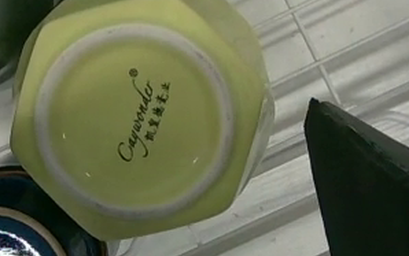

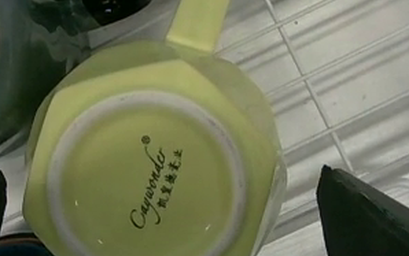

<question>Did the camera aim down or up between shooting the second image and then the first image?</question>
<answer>down</answer>
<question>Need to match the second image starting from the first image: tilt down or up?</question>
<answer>up</answer>
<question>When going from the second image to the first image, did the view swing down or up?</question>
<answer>down</answer>
